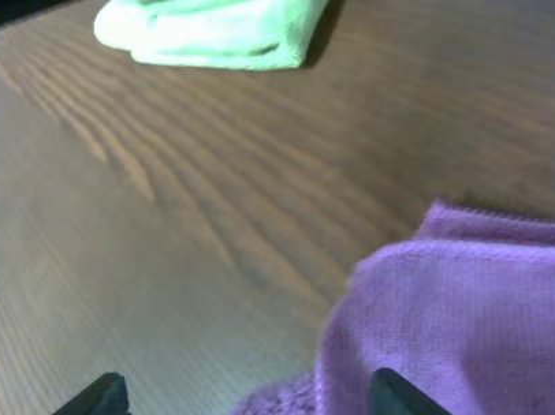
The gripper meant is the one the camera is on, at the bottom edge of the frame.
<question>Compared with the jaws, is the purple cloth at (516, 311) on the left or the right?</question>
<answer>right</answer>
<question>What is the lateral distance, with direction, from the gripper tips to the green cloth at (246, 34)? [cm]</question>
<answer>0.2 to the right</answer>
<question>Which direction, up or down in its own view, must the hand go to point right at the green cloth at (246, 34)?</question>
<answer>up</answer>
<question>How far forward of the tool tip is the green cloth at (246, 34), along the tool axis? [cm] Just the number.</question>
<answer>19.7</answer>
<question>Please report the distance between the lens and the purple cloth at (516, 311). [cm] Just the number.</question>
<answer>11.3</answer>
